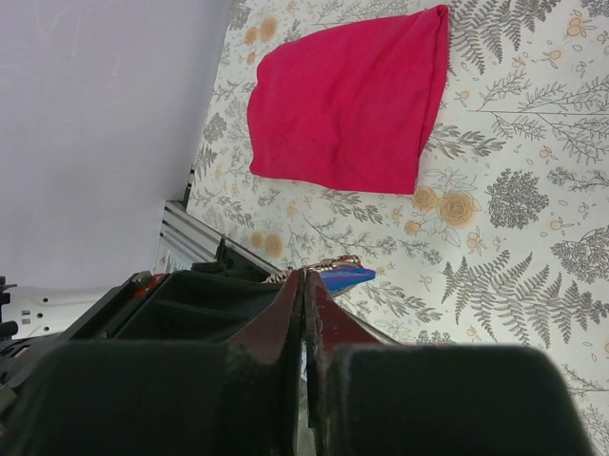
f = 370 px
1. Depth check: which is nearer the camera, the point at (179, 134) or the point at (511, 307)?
The point at (511, 307)
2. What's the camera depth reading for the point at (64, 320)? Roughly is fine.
442 mm
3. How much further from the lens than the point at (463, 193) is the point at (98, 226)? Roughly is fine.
296 mm
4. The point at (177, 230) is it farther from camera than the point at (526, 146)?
Yes
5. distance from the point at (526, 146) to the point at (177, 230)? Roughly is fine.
636 mm
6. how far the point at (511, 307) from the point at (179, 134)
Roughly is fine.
666 mm
